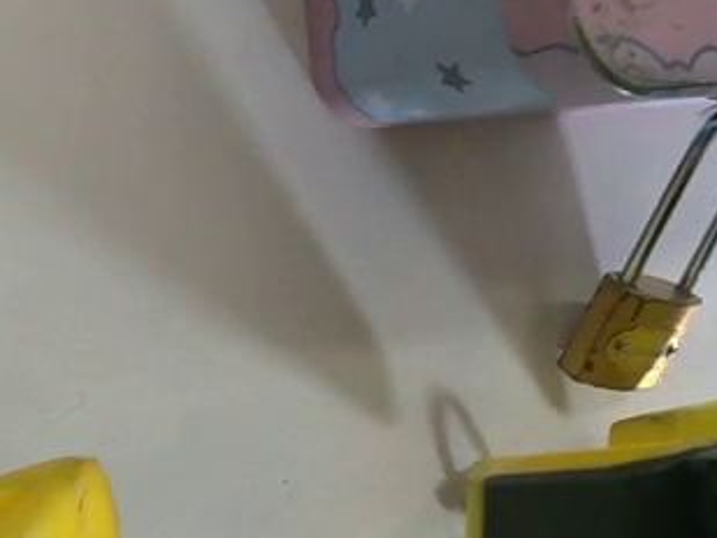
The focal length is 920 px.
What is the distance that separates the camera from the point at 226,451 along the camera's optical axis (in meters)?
0.17

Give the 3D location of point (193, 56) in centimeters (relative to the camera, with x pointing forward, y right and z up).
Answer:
(16.8, -3.1, 4.0)

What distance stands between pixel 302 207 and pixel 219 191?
0.02 meters

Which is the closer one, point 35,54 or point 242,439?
point 35,54

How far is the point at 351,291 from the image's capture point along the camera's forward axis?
189 mm

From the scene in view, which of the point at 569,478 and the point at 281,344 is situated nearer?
the point at 569,478

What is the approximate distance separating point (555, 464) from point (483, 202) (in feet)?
0.23

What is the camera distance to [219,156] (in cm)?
17.2

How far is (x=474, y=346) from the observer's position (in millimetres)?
207

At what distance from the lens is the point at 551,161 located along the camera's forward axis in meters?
0.22

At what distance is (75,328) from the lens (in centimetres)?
15.9

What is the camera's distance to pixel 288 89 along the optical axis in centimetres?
18.0

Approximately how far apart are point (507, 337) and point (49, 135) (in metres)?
0.11

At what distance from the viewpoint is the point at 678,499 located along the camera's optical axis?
129 millimetres

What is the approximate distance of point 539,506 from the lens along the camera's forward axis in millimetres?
144

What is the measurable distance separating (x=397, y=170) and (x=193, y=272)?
50 millimetres

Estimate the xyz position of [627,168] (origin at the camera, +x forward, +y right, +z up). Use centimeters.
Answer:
(23.4, 7.0, 2.6)

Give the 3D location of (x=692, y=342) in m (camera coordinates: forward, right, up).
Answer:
(0.249, 0.092, -0.020)

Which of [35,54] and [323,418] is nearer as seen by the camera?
[35,54]

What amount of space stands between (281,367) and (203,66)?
0.06 m

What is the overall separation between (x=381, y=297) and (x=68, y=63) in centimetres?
7.8

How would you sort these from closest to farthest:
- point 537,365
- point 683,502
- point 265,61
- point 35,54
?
point 683,502 → point 35,54 → point 265,61 → point 537,365

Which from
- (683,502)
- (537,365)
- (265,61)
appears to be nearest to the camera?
(683,502)
